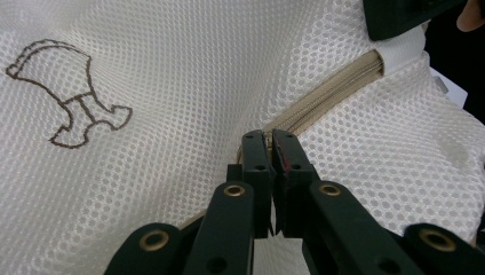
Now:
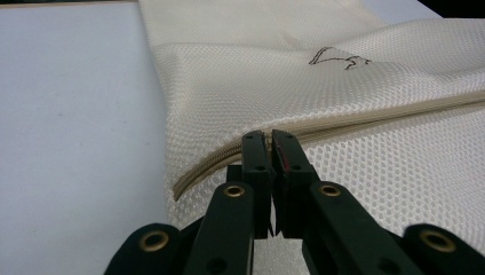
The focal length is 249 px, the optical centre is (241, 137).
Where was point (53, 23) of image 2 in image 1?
out of view
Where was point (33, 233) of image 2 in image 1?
out of view
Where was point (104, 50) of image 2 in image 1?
out of view
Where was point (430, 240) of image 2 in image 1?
on the gripper
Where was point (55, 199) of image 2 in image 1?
out of view
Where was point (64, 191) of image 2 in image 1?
out of view
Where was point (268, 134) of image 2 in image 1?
moved
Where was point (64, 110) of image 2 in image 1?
out of view
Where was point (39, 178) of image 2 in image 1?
out of view
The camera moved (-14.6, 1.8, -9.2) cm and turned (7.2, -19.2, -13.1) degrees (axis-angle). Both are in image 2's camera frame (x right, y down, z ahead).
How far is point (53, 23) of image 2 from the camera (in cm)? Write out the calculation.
In image 1: out of view, so can't triangulate
Depth by eye ≈ 27.6 cm
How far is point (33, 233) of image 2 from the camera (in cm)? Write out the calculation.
In image 1: out of view, so can't triangulate
Depth by eye ≈ 16.0 cm
